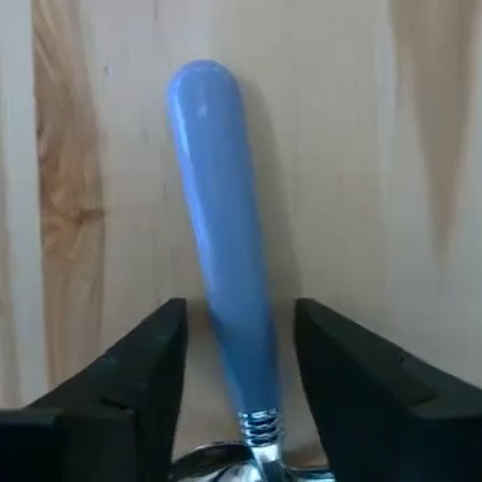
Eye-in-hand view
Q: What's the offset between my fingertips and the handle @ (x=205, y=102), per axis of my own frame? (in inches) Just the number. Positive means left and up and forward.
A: +0.4, +2.1, -0.3
